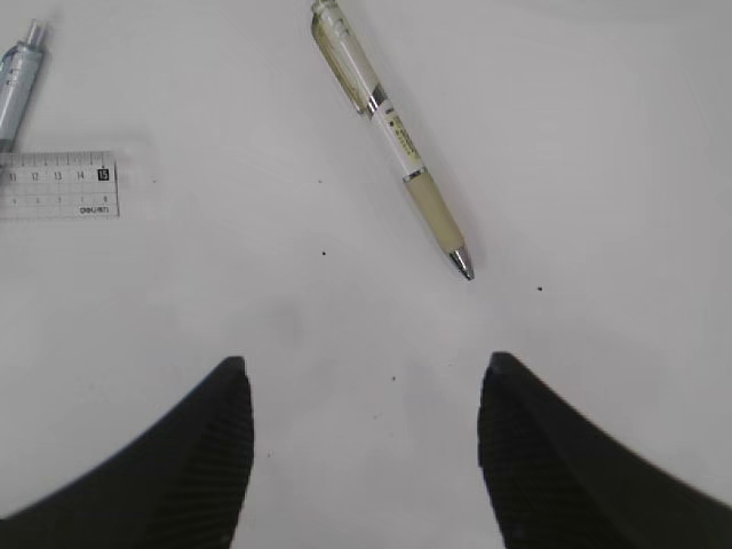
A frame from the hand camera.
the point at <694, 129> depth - 25 centimetres
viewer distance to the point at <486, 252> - 26 centimetres
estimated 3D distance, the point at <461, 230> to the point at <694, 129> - 11 centimetres
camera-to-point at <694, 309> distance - 26 centimetres
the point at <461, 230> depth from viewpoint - 26 centimetres
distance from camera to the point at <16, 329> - 27 centimetres
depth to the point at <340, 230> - 26 centimetres
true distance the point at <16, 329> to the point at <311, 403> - 14 centimetres
